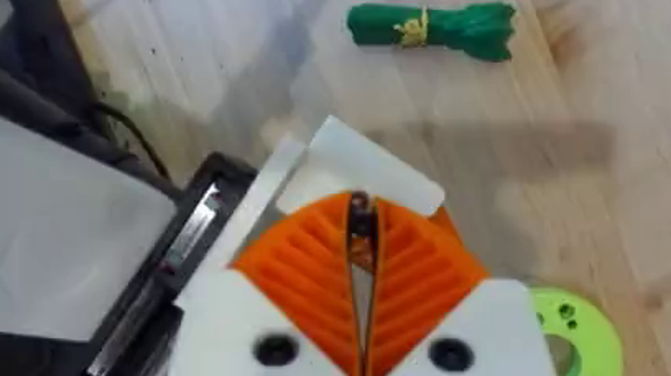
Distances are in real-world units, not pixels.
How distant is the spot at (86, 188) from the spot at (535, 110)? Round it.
It comes to 11 in.
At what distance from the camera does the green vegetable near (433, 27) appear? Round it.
Depth: 14 in.
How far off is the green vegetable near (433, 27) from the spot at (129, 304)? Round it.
That's roughly 9 in.
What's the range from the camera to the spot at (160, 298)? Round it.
About 8 in from the camera.
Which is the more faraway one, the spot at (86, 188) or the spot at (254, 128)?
My answer is the spot at (254, 128).
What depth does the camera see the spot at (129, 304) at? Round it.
Depth: 8 in.
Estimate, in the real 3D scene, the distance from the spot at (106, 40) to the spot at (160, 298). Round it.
approx 10 in
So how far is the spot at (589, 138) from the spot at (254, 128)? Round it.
roughly 8 in
